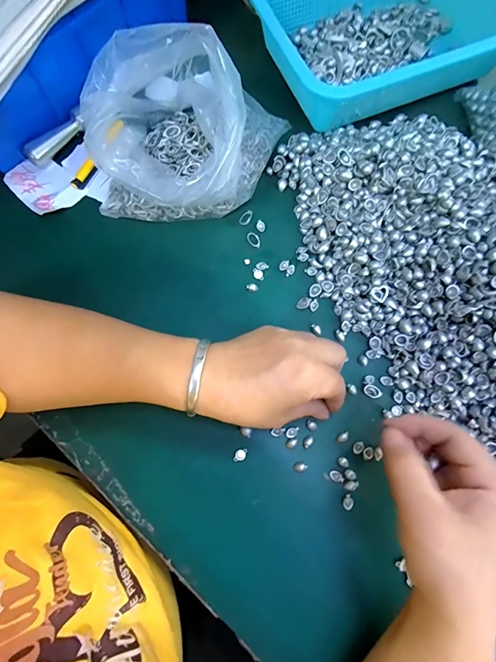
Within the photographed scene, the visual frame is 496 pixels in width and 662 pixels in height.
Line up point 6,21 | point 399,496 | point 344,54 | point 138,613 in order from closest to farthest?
point 399,496 < point 138,613 < point 6,21 < point 344,54

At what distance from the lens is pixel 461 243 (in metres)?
0.289

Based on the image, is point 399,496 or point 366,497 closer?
point 399,496

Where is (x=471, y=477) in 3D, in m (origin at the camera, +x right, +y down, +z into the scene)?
(0.128, 0.084, 0.202)

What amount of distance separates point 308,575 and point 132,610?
0.414ft

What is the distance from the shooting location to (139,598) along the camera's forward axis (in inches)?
9.27

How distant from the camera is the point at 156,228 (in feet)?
1.132

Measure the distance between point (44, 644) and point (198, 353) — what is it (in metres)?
0.173

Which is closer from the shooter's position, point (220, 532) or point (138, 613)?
point (138, 613)

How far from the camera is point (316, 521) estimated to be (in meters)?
0.275

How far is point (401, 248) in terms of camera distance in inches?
12.17

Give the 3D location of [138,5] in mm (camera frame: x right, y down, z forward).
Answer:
(-106, -315, 340)

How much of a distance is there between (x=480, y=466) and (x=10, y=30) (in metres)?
0.437

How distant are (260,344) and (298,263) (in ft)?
0.383

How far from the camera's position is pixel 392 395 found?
0.299m

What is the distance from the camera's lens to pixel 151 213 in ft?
1.110

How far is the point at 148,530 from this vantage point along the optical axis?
27.2 centimetres

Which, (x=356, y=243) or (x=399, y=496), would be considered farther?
(x=356, y=243)

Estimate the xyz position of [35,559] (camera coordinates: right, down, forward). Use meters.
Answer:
(-0.110, 0.118, 0.182)

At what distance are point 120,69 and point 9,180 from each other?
15.6cm

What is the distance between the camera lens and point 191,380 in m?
0.236

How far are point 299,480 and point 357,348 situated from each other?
121mm

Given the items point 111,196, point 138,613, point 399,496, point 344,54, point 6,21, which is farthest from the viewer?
point 344,54
